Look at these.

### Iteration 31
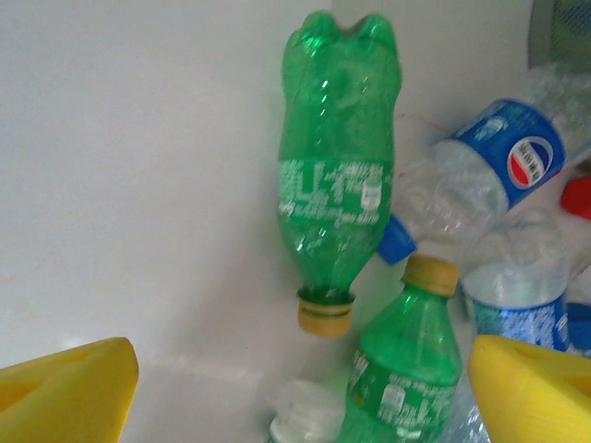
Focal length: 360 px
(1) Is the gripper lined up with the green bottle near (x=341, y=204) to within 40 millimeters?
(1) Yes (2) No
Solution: 1
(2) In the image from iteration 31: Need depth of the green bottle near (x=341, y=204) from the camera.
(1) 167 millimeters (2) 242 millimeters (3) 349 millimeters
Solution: 1

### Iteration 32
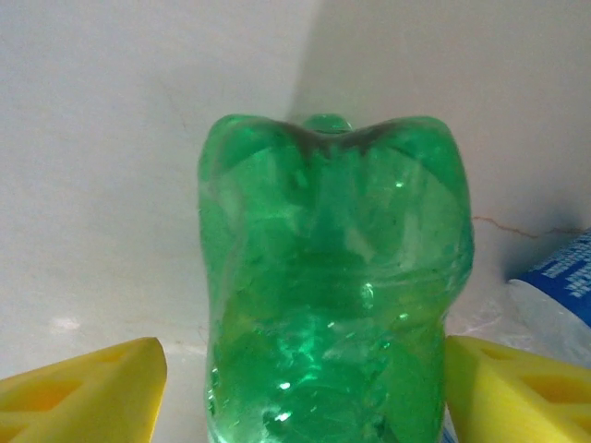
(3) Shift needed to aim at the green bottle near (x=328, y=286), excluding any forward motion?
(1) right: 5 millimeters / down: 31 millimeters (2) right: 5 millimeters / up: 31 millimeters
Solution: 2

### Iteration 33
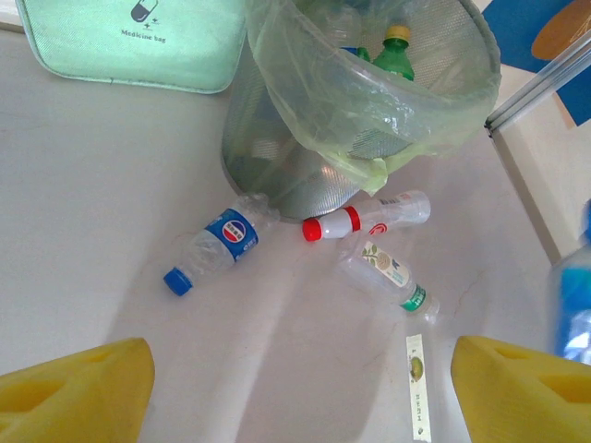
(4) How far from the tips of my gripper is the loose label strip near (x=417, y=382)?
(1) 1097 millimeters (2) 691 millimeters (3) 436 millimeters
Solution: 3
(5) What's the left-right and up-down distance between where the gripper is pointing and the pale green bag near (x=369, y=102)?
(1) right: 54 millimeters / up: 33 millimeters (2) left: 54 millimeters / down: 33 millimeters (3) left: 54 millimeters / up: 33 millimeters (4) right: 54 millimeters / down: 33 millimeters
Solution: 1
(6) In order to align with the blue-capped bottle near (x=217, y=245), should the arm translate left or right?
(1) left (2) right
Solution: 1
